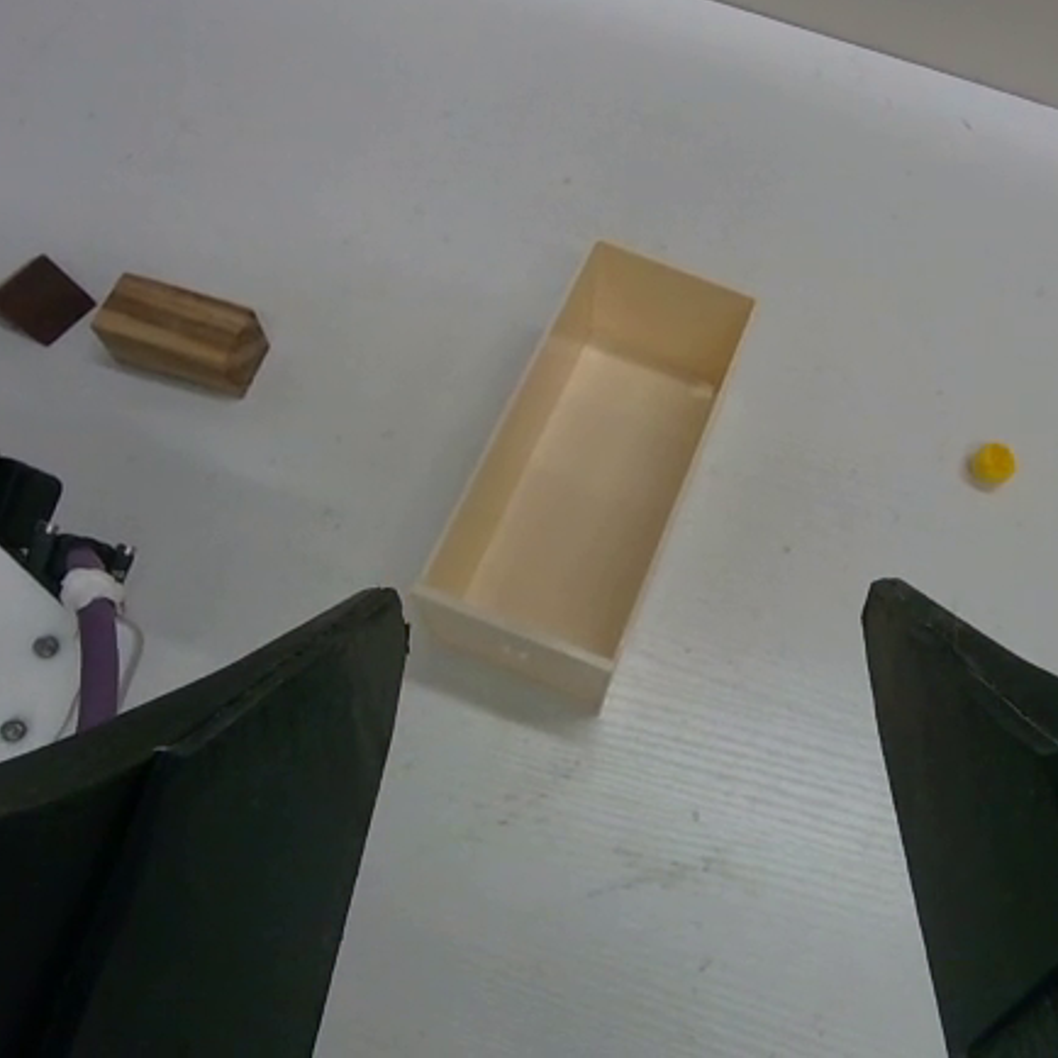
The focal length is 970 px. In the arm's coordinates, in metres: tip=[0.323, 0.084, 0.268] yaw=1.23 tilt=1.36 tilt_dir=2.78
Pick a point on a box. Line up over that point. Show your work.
Box: pixel (547, 552)
Spot straight below the gripper: (576, 833)
Gap right in the image ≈ -0.017 m
Gap up in the image ≈ 0.112 m
Image right, in the arm's axes = (cos(yaw), sin(yaw)) = (cos(1.23), sin(1.23)) = (0.334, 0.942)
Image up, in the arm's axes = (-sin(yaw), cos(yaw)) = (-0.942, 0.334)
Move = gap right × image right + gap up × image up = -0.017 × (0.334, 0.942) + 0.112 × (-0.942, 0.334) = (-0.111, 0.021) m
Goal = tip + move = (0.323, 0.084) + (-0.111, 0.021) = (0.212, 0.105) m
Distance to move = √((-0.111)² + 0.021²) = 0.113 m
Lined up before moving (within 0.02 m)? 0.113 ≥ 0.02, so no
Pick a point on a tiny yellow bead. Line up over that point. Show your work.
Tiny yellow bead: pixel (990, 466)
Spot straight below the gripper: (576, 833)
Gap right in the image ≈ 0.183 m
Gap up in the image ≈ 0.160 m
Image right, in the arm's axes = (cos(yaw), sin(yaw)) = (cos(1.23), sin(1.23)) = (0.334, 0.942)
Image up, in the arm's axes = (-sin(yaw), cos(yaw)) = (-0.942, 0.334)
Move = gap right × image right + gap up × image up = 0.183 × (0.334, 0.942) + 0.160 × (-0.942, 0.334) = (-0.090, 0.226) m
Goal = tip + move = (0.323, 0.084) + (-0.090, 0.226) = (0.233, 0.310) m
Distance to move = √((-0.090)² + 0.226²) = 0.243 m
Lined up before moving (within 0.02 m)? 0.243 ≥ 0.02, so no
